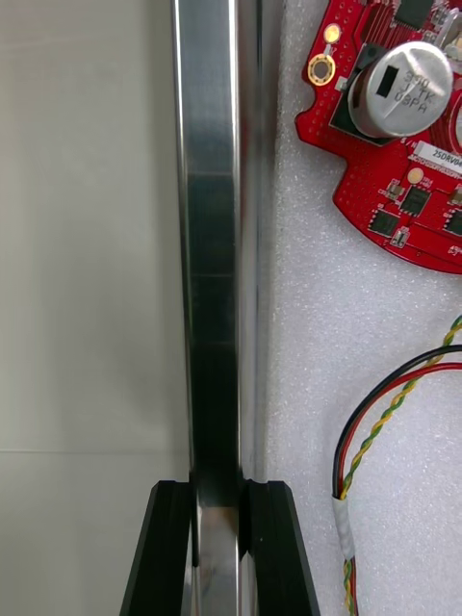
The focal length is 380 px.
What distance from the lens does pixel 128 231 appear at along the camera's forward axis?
0.339 feet

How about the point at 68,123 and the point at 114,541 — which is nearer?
the point at 68,123

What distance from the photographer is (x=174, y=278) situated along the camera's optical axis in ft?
0.351

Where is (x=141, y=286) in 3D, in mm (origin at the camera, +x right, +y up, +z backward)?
(-23, 6, -107)

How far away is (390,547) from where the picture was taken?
0.420 ft

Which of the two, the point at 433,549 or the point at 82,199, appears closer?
the point at 82,199

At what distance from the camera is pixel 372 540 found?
12.7 centimetres

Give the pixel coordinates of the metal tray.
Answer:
[211,242]

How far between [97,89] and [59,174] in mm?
23

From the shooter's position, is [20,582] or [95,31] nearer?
[95,31]

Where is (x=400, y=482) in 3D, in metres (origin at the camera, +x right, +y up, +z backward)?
(0.057, -0.056, -0.121)

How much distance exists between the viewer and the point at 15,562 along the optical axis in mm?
135

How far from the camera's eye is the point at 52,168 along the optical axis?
0.323ft

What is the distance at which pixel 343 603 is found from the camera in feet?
0.440

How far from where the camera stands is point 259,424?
0.118 metres

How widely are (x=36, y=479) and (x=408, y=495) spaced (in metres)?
0.123

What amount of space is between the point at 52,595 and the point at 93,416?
0.259 feet
